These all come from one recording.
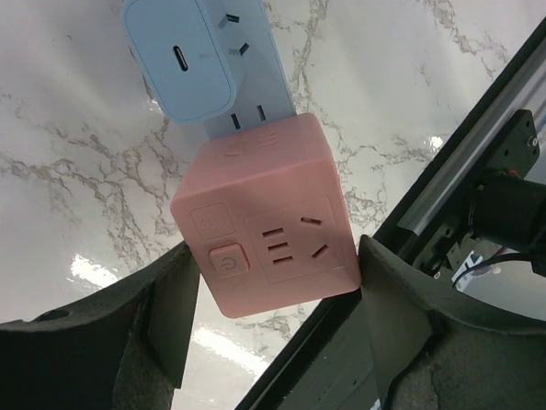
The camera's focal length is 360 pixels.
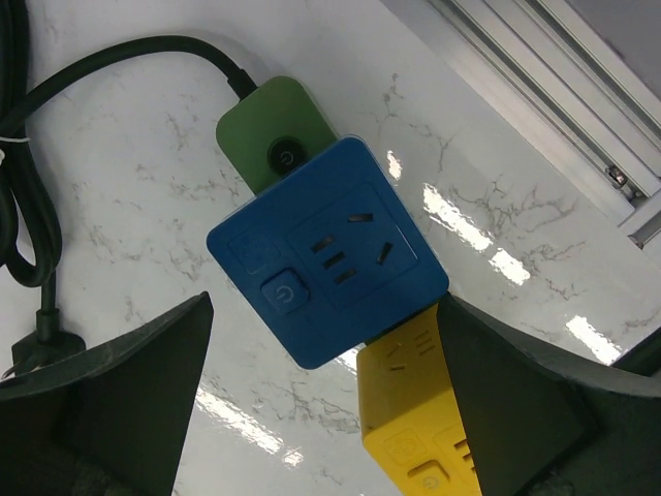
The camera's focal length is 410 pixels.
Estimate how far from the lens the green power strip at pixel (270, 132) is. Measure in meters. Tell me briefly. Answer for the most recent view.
I'd estimate 0.177 metres.
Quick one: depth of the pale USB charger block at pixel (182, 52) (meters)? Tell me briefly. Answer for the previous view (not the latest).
0.124 metres.
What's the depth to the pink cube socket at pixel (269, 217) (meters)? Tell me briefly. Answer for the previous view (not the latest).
Roughly 0.125 metres from the viewpoint.
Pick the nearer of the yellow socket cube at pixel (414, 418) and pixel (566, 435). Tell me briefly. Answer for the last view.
Looks like pixel (566, 435).
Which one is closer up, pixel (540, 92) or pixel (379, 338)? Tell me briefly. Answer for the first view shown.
Looks like pixel (379, 338).
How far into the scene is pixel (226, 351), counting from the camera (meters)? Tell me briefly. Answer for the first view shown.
0.247 metres.
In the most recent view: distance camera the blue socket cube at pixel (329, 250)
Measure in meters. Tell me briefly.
Somewhere near 0.127 metres.
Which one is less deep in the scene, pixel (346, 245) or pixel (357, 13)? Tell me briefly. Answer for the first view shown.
That would be pixel (346, 245).
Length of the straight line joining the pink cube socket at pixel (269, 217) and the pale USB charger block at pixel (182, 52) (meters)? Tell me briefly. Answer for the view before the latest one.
Estimated: 0.064 metres.
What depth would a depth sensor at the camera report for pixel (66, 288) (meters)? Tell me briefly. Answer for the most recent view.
Depth: 0.238 metres.
